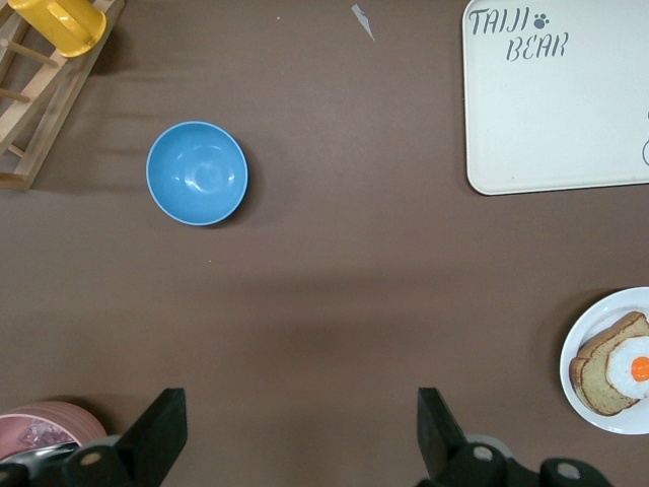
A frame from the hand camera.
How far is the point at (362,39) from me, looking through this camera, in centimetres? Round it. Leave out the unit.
53

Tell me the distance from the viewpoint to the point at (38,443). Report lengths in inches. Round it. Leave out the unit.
24

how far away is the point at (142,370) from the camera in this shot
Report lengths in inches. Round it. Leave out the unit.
24

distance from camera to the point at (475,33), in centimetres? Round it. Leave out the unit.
53

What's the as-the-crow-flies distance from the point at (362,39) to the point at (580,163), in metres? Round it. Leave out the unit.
0.35

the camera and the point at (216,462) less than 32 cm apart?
No

